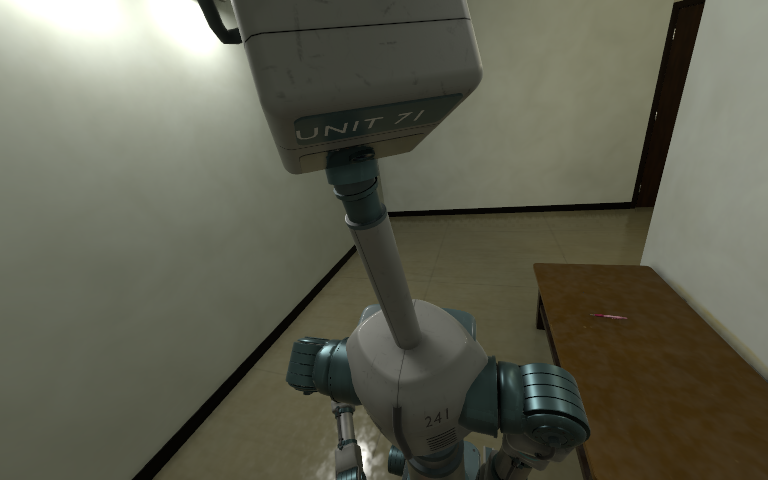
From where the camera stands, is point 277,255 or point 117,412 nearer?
point 117,412

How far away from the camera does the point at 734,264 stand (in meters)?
1.05

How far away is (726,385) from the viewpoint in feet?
3.03

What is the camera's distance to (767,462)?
731mm

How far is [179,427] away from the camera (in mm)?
1483

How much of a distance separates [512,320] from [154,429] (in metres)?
2.19

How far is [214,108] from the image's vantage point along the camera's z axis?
167.7 cm

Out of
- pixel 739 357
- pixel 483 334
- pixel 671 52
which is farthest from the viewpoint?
pixel 671 52

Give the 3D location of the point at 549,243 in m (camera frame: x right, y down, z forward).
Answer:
(1.758, 0.037, 2.904)

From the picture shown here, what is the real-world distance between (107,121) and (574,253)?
11.328ft

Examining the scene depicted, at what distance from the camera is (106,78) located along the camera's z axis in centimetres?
120.1

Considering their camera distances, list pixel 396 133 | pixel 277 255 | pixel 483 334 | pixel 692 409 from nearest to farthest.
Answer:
pixel 396 133, pixel 692 409, pixel 483 334, pixel 277 255

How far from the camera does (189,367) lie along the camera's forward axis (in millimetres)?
1533

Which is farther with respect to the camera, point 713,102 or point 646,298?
point 646,298

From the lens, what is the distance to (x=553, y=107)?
321.3 centimetres

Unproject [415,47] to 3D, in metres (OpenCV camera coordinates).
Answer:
(0.018, -0.109, 0.154)

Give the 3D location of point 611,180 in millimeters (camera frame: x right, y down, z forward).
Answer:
(2771, -725, 3330)

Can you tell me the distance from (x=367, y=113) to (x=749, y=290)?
1.59 metres

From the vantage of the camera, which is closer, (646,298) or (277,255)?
(646,298)

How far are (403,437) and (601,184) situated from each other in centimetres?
408.2

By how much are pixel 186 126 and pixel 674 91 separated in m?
4.43

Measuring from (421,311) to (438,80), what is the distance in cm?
45.3

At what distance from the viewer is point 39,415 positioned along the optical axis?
40.15 inches
